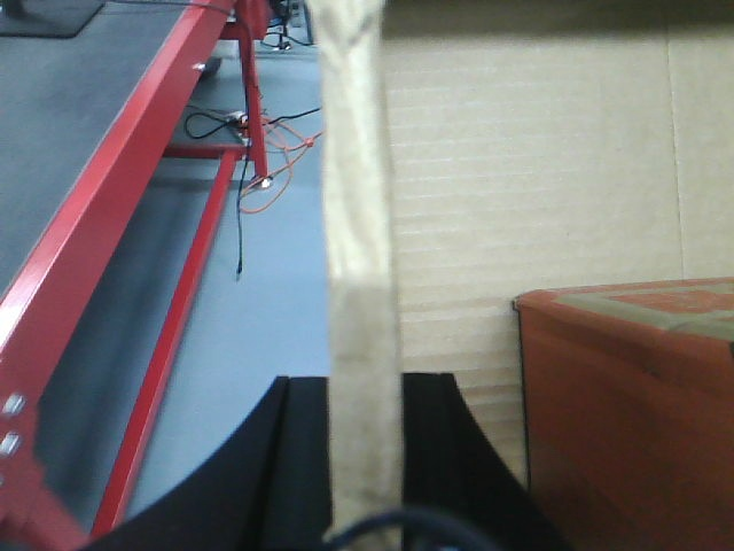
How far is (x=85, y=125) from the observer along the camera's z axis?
84.6 cm

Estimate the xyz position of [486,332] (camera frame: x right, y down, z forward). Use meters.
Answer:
(0.060, 0.037, 0.255)

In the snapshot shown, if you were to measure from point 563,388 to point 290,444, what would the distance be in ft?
0.55

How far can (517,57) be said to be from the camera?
259 mm

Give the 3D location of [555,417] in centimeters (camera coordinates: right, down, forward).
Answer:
(8.4, 6.9, 23.5)

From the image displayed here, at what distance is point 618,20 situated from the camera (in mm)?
263

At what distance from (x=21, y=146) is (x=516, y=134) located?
0.76 metres

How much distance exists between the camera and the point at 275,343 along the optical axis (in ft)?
3.67

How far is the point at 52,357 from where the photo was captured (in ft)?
2.17

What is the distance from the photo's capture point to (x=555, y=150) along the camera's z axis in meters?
0.26

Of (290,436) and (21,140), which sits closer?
(290,436)

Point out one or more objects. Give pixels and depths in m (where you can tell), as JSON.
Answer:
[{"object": "orange cable", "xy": [287, 167]}, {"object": "red-framed table", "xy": [119, 170], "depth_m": 0.805}, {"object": "cardboard box", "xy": [516, 173], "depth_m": 0.258}]

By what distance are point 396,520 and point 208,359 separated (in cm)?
108.8

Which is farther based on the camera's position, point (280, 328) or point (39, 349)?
point (280, 328)

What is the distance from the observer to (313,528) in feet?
0.24

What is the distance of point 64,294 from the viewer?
0.68 m

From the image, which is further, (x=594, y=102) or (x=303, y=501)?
(x=594, y=102)

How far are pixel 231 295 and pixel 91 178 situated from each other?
0.44 m
